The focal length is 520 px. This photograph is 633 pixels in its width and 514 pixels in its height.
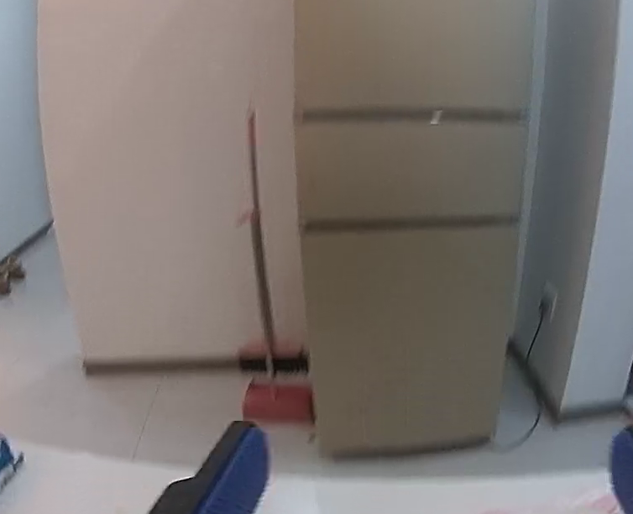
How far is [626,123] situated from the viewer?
3.632 ft

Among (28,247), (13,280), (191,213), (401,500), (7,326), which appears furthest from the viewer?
(28,247)

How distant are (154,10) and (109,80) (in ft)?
0.84

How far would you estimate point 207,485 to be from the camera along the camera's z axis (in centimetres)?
9.0

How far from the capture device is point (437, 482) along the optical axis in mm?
417

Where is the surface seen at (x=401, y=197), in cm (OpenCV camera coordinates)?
(18.5, -13.1, 112.1)

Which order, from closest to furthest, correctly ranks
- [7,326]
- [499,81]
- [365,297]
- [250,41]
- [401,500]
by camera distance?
[401,500] → [499,81] → [365,297] → [250,41] → [7,326]

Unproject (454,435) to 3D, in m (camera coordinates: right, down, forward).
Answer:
(0.383, 0.512, 1.375)

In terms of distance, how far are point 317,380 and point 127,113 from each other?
1.01m

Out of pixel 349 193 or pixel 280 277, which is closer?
pixel 349 193

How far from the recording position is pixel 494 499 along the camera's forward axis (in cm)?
39.0

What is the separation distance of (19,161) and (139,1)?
223.6cm

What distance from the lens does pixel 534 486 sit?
15.61 inches

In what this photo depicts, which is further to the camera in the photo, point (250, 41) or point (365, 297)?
point (250, 41)

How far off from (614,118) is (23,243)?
11.568 feet

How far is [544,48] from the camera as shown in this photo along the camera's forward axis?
145.6 cm

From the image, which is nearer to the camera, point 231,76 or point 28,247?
point 231,76

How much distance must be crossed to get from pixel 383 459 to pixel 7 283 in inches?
97.45

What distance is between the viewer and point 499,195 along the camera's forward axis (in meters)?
1.11

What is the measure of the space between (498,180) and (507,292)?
0.941 feet

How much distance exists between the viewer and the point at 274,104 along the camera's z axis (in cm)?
132.3

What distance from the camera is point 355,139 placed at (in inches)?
42.51

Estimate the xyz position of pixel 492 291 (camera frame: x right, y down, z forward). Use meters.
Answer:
(0.426, 0.084, 1.201)
